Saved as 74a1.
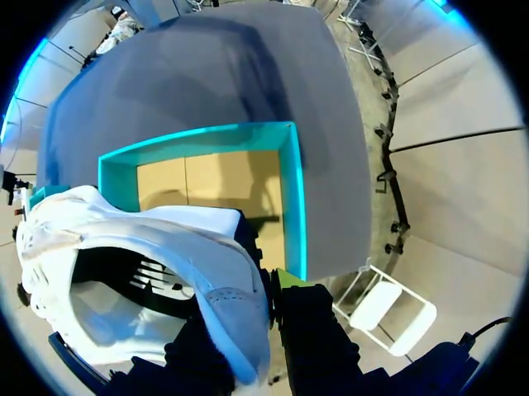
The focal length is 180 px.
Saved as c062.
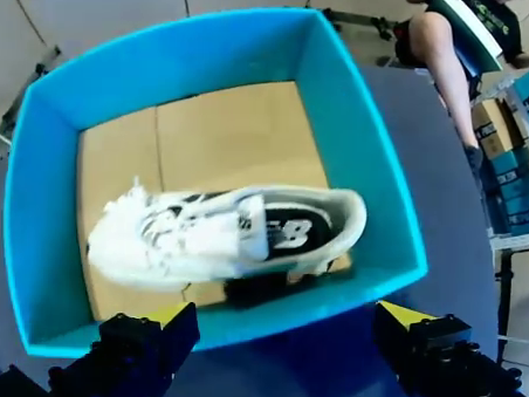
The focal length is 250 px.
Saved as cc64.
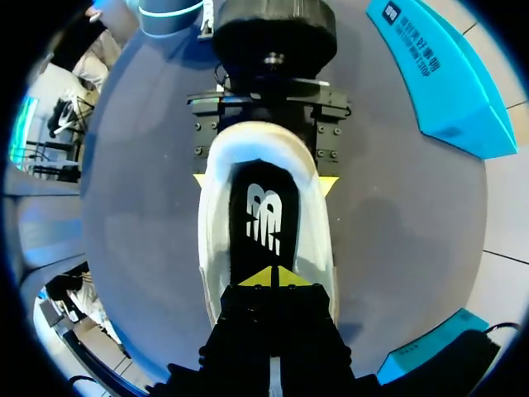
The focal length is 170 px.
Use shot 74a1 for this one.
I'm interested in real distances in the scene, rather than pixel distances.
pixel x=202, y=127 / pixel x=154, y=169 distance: 15.4 cm
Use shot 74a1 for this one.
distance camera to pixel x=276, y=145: 33.3 cm
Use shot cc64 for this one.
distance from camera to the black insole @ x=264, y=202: 14.0 cm
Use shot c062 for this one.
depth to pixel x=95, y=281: 25.7 cm
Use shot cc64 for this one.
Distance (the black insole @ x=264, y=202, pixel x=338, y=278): 13.3 cm
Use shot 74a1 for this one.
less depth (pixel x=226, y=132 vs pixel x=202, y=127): Pixel x=226, y=132
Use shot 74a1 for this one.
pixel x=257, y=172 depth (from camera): 37.4 cm
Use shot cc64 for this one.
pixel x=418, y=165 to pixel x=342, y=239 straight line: 15.9 cm
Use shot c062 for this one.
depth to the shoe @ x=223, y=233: 19.0 cm
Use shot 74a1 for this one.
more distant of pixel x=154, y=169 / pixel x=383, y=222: Pixel x=383, y=222
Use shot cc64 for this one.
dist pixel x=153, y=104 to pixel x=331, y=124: 25.1 cm
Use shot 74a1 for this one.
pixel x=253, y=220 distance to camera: 38.0 cm
